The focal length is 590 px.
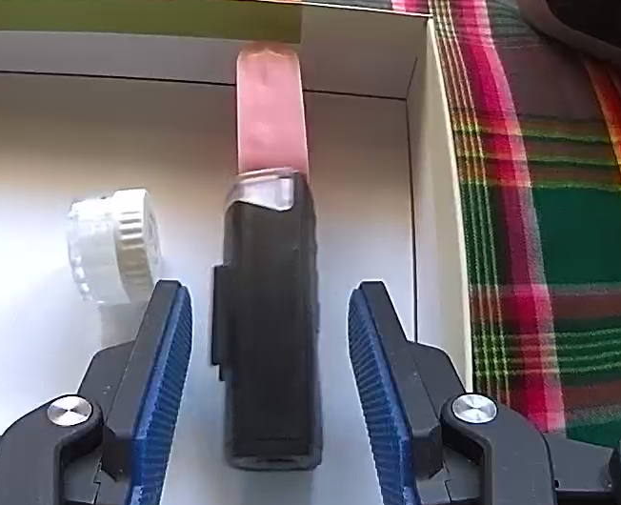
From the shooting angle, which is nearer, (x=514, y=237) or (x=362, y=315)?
(x=362, y=315)

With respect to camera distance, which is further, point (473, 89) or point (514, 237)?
point (473, 89)

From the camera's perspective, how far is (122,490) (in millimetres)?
74

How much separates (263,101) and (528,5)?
0.12 m

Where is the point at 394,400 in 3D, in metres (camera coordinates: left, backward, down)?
(-0.013, -0.086, 0.023)

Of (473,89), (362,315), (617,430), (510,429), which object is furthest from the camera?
(473,89)

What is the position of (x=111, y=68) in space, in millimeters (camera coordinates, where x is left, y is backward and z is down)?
(64, -175, -59)

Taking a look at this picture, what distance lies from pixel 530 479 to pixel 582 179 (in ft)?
0.44

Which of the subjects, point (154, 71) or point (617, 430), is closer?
point (617, 430)

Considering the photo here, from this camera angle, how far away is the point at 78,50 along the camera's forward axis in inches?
6.67

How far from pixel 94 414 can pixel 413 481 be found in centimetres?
4.6

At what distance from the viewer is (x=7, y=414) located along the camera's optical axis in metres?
0.13

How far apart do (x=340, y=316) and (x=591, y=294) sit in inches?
2.94

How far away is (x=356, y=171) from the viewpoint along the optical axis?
0.17 m

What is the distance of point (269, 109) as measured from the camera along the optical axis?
14.8 centimetres

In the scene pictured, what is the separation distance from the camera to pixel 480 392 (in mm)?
143

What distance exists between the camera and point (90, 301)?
0.14 metres

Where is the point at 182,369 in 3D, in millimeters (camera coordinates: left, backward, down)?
(24, -112, 23)

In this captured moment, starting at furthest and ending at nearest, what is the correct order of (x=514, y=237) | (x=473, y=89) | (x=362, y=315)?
(x=473, y=89) > (x=514, y=237) > (x=362, y=315)

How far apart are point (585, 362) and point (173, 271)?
0.11m

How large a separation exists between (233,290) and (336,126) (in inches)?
2.93

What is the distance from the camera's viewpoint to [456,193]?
125 millimetres

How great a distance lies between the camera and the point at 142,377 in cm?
9.2
